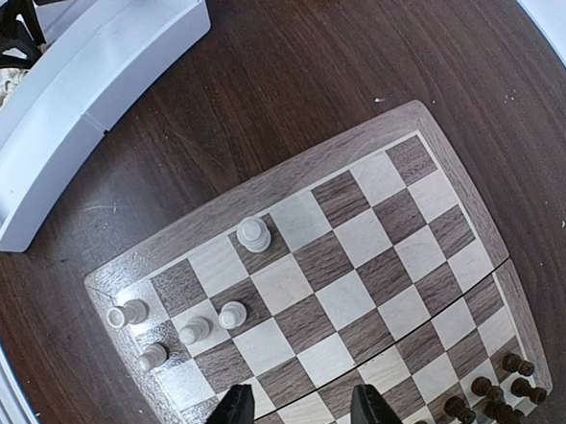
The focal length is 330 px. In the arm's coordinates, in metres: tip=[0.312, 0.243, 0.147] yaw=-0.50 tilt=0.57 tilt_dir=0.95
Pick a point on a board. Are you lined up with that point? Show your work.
Board: at (385, 287)
Going straight down, the gripper lands at: (289, 339)
Gap right in the picture ≈ 0.063 m
Gap up in the picture ≈ 0.032 m
Picture right, in the arm's axes = (cos(yaw), sin(yaw)) = (cos(-0.50), sin(-0.50)) = (0.878, -0.479)
Picture up, in the arm's axes = (-sin(yaw), cos(yaw)) = (0.479, 0.878)
Move = gap right × picture right + gap up × picture up = 0.063 × (0.878, -0.479) + 0.032 × (0.479, 0.878) = (0.071, -0.002) m
Target = tip + move = (0.312, 0.243) + (0.071, -0.002) = (0.383, 0.241) m
Length of the move = √(0.071² + (-0.002)²) = 0.071 m
Lined up (within 0.02 m)? 0.071 ≥ 0.02, so no
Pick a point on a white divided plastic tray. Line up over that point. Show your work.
White divided plastic tray: at (112, 53)
Going straight down, the gripper lands at: (289, 339)
Gap right in the picture ≈ -0.162 m
Gap up in the picture ≈ 0.240 m
Picture right, in the arm's axes = (cos(yaw), sin(yaw)) = (cos(-0.50), sin(-0.50)) = (0.878, -0.479)
Picture up, in the arm's axes = (-sin(yaw), cos(yaw)) = (0.479, 0.878)
Move = gap right × picture right + gap up × picture up = -0.162 × (0.878, -0.479) + 0.240 × (0.479, 0.878) = (-0.027, 0.288) m
Target = tip + move = (0.312, 0.243) + (-0.027, 0.288) = (0.285, 0.531) m
Length of the move = √((-0.027)² + 0.288²) = 0.289 m
Lined up before the move (within 0.02 m)? 0.289 ≥ 0.02, so no
